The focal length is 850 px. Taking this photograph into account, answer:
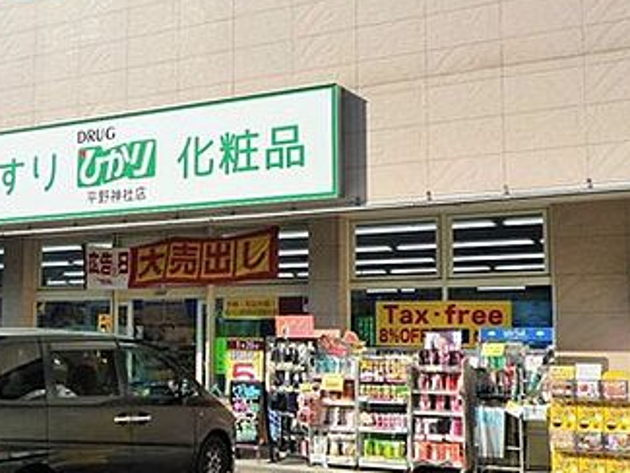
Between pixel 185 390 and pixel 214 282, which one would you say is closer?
pixel 185 390

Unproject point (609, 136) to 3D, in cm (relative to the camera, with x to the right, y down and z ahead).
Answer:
(308, -105, 928)

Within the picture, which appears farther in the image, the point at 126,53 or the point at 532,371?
the point at 126,53

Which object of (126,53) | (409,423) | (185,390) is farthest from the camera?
(126,53)

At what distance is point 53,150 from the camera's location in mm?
11953

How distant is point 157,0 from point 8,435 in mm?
7519

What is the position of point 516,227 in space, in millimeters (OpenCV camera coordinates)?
(2488, -108, 10850)

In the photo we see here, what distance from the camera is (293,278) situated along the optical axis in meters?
11.7

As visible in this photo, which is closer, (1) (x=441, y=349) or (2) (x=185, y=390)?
(2) (x=185, y=390)

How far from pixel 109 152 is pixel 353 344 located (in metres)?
4.24

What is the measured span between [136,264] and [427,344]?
4.64 metres

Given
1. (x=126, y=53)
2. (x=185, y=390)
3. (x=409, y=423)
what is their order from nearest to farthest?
(x=185, y=390) < (x=409, y=423) < (x=126, y=53)

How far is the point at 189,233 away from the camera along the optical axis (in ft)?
40.5

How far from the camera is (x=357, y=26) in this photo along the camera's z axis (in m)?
10.7

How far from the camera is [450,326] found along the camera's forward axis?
10.9 meters

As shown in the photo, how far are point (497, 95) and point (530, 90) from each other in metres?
0.36

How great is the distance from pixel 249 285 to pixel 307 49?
11.1 ft

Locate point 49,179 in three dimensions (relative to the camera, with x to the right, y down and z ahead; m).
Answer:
(-3.82, -0.83, 11.90)

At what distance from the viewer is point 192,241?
39.9ft

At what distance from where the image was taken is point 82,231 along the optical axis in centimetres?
1222

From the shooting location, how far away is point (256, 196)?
10.4 m

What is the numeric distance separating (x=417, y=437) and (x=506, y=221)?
2909mm

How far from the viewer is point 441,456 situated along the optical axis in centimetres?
1008
